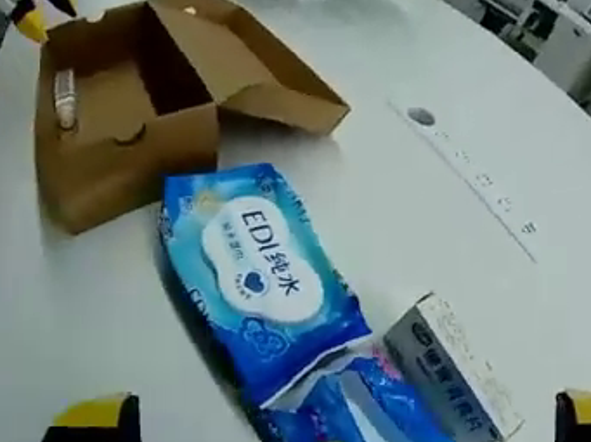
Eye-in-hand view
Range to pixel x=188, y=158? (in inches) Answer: 12.2 in.
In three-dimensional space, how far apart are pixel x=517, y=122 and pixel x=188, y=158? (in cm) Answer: 53.6 cm.
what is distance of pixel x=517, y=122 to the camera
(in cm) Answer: 53.2 cm.
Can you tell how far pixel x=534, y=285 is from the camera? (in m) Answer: 0.330 m.
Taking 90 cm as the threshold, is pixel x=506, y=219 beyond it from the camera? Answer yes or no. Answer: No.
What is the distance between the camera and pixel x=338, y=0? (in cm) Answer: 72.4 cm.
